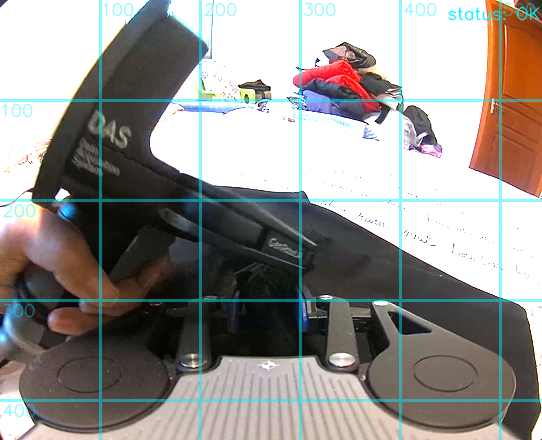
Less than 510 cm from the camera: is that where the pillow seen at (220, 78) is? yep
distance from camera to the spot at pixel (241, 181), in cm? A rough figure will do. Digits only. 42
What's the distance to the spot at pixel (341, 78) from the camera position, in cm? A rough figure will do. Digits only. 168
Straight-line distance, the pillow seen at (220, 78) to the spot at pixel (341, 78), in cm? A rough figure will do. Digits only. 136
